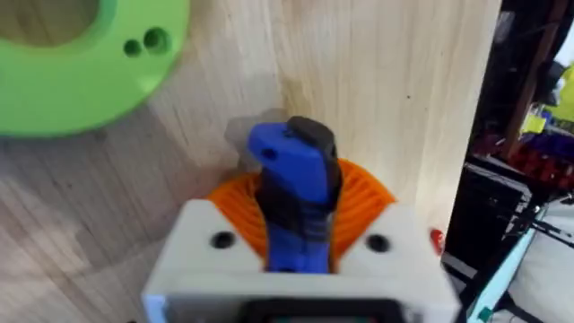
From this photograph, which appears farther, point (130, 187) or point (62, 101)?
point (130, 187)

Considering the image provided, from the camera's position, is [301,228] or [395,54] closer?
[301,228]

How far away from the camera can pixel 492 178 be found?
212.4cm

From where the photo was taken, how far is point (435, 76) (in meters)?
0.319

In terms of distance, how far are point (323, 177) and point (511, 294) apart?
8.267 ft

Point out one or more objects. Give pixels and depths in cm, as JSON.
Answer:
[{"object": "blue screwdriver", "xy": [296, 183], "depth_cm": 16.2}]

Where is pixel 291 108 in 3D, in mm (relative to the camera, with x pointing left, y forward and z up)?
(0, 202, 30)

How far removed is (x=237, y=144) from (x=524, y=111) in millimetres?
1240

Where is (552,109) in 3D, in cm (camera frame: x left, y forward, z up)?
(-93.8, 117.7, 16.8)

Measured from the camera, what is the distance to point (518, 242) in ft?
5.629

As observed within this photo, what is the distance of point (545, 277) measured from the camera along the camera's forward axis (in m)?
1.899

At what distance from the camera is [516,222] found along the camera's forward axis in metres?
1.740

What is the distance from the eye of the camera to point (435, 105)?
0.344 m

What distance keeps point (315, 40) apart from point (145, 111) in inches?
4.14

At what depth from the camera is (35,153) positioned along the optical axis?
121mm

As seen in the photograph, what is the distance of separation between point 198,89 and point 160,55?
1.47 inches

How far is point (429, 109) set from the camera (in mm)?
338

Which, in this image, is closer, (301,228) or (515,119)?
(301,228)
